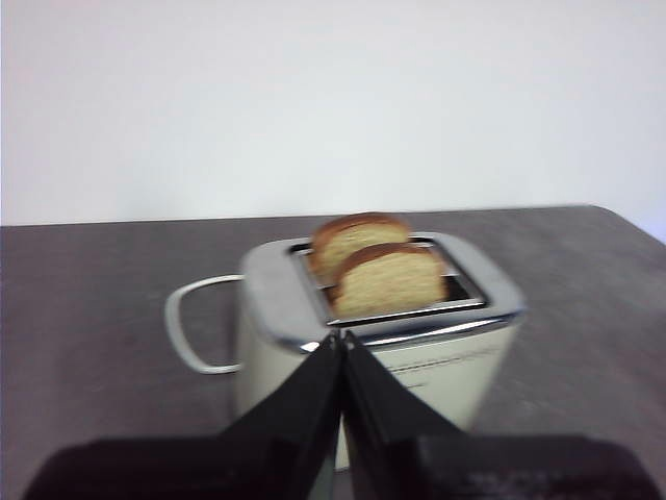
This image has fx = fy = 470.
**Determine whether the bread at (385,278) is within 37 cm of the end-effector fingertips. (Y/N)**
Y

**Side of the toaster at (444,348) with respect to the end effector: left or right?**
right

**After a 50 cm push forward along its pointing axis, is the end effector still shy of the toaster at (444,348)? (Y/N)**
N

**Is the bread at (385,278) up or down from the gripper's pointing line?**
down

